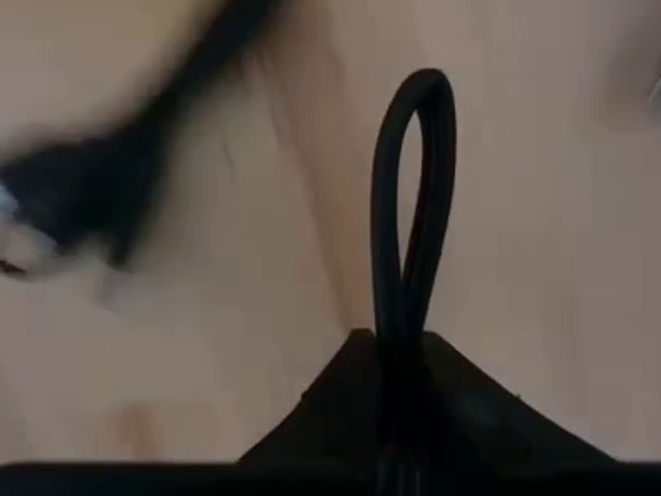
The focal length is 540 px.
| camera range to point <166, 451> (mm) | 187 |
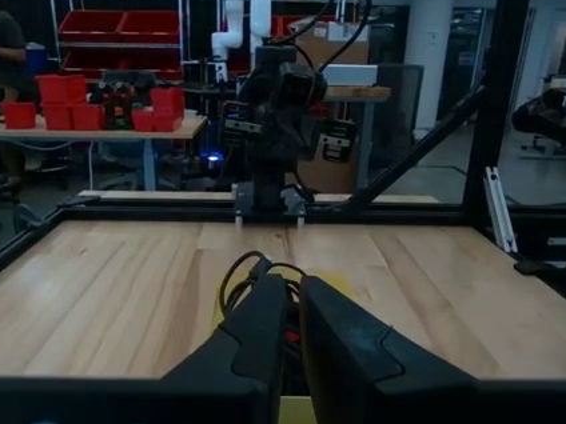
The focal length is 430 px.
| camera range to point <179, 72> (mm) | 3693 |
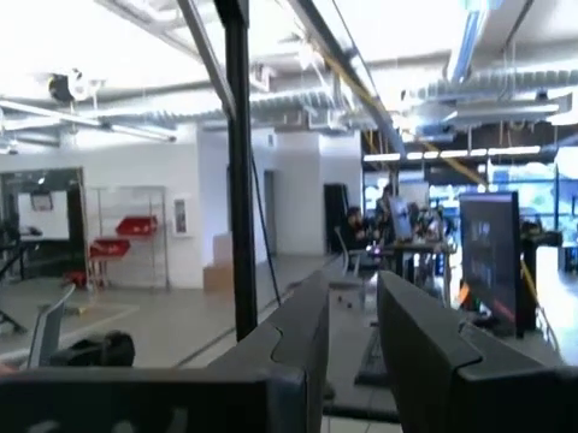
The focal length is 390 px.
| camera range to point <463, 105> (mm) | 5465 |
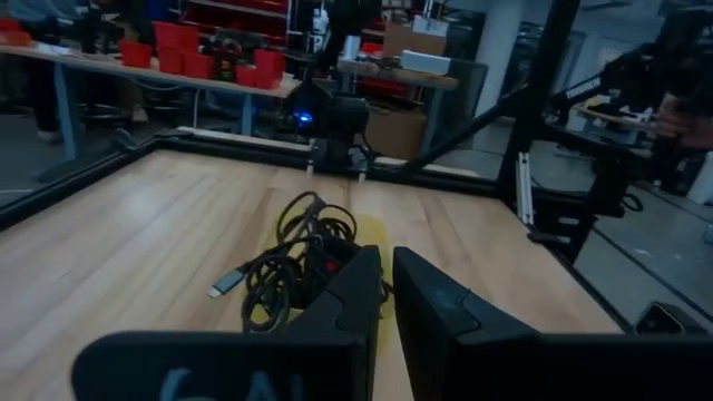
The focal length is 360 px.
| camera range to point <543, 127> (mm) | 718 |
